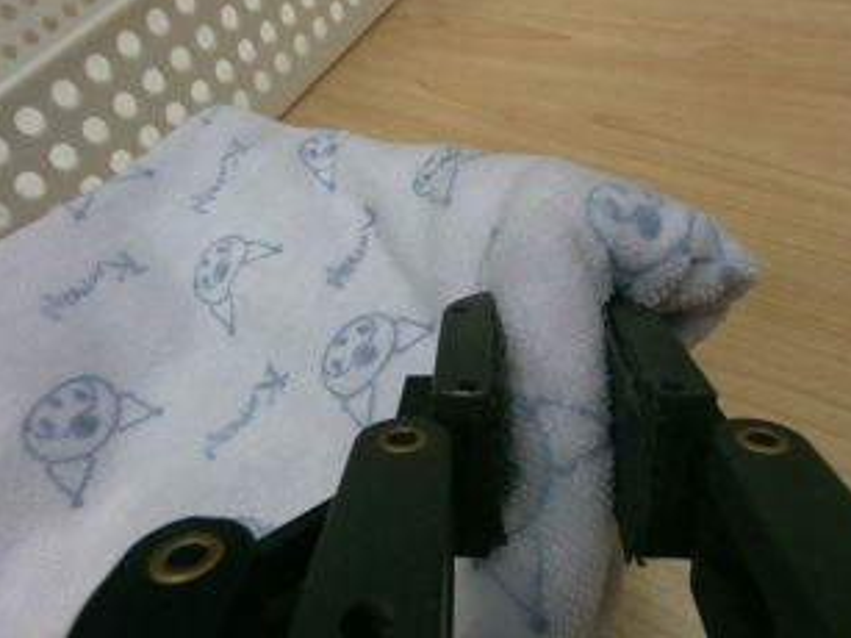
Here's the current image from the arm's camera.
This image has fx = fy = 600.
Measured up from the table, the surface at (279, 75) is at 1.9 centimeters.
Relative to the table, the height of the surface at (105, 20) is 7.9 centimeters.
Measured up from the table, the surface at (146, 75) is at 5.7 centimeters.
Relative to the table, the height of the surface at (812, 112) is 0.0 centimeters.
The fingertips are 6.7 centimeters off the table.
